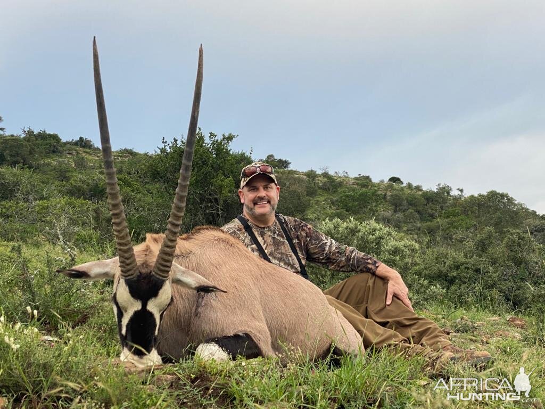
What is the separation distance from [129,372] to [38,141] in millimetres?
56061

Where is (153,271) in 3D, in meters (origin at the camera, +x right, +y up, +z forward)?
(-0.98, -0.55, 3.44)

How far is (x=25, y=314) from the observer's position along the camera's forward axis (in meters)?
4.17

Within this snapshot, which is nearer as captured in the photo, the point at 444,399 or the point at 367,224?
the point at 444,399

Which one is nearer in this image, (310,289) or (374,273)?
(310,289)

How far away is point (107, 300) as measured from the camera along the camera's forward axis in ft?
16.3

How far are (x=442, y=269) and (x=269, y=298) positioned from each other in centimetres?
774

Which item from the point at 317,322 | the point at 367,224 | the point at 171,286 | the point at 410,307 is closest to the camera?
the point at 171,286

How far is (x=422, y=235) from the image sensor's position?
2516cm

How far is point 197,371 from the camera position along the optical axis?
8.89 feet

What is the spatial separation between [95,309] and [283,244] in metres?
2.48

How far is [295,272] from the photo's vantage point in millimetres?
5668

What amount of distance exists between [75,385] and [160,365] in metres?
0.74

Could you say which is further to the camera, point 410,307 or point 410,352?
point 410,307

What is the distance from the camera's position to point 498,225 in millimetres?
32562

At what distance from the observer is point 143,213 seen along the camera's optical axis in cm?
1631

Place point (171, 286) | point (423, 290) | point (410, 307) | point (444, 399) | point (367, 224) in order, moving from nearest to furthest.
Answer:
1. point (444, 399)
2. point (171, 286)
3. point (410, 307)
4. point (423, 290)
5. point (367, 224)

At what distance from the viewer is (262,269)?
4.31m

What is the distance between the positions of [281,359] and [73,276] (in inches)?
80.6

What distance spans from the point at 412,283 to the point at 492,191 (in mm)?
34409

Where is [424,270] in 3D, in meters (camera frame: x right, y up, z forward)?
(3.92, -1.70, 10.73)

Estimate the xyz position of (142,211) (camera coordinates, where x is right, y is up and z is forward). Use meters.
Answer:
(-5.28, -0.27, 17.02)

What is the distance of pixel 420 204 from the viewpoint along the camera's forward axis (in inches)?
1900
